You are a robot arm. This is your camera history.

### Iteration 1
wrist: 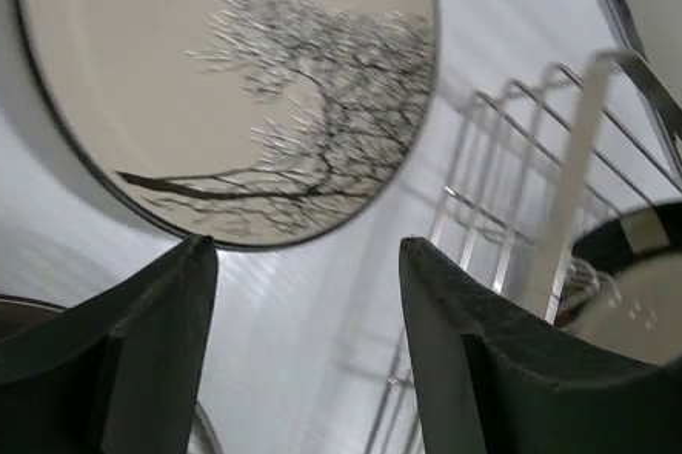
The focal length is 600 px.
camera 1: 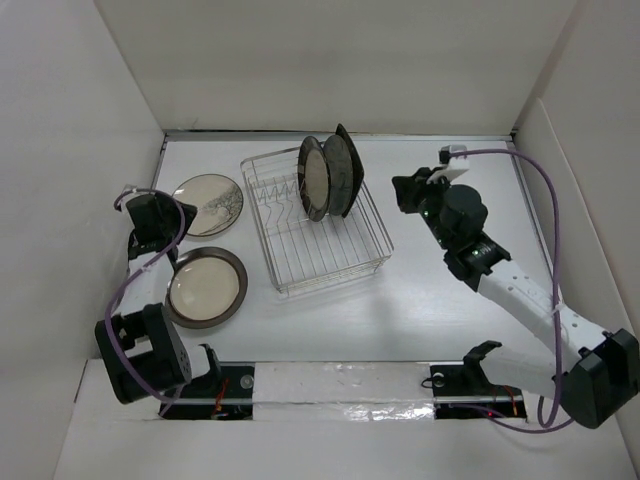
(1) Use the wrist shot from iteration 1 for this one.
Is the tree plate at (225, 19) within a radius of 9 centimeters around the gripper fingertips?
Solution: Nope.

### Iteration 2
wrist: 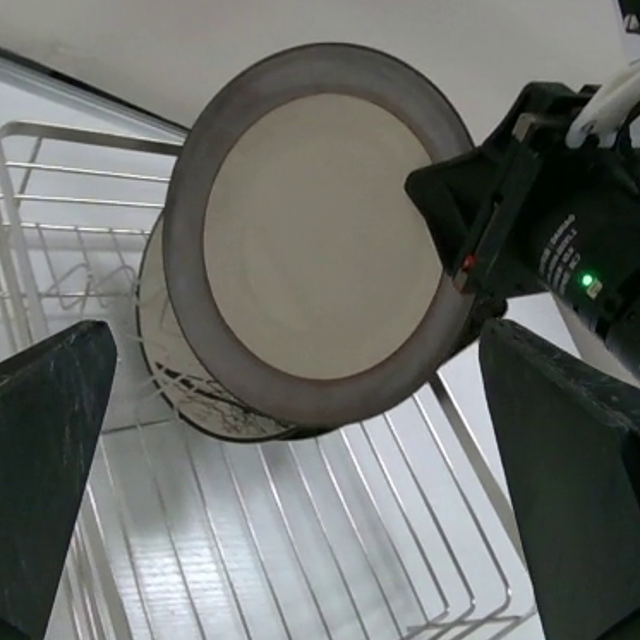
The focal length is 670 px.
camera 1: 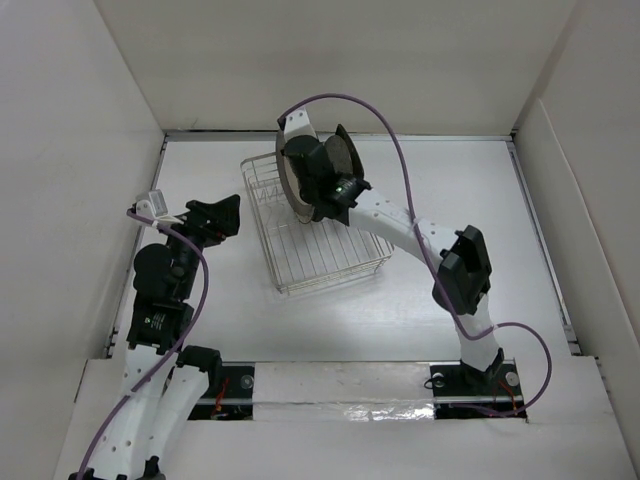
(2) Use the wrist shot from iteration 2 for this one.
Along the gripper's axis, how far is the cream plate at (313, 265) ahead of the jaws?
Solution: Approx. 16.9 centimeters.
